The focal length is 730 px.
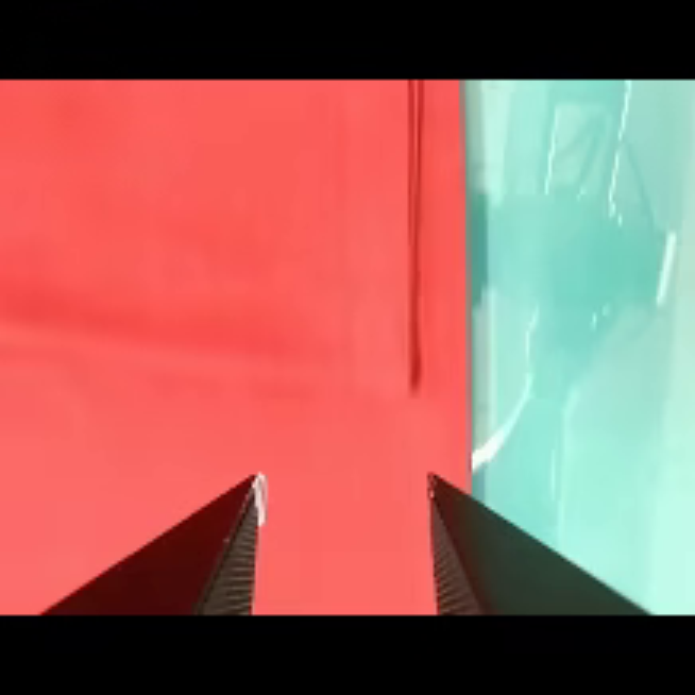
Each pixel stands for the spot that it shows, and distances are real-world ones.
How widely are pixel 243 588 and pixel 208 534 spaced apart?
0.027 meters

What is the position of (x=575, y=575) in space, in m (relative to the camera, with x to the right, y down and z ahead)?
(0.037, 0.038, 0.121)

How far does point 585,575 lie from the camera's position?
0.122 metres

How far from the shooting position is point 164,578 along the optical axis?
0.109m

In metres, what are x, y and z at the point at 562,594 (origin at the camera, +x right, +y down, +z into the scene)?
(0.033, 0.038, 0.113)

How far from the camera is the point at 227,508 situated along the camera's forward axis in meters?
0.141

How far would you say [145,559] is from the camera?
0.115 metres

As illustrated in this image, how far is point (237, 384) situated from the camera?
0.276 m

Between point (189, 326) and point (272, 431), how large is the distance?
5.1cm

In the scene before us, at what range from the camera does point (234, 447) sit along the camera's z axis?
0.931ft

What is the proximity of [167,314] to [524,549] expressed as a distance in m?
0.180

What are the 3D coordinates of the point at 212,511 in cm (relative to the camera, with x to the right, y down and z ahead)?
(-2.6, 3.2, 13.8)

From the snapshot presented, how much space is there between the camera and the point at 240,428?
0.281 meters

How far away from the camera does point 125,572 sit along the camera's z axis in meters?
0.111

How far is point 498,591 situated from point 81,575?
23.8 cm

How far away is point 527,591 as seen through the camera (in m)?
0.117
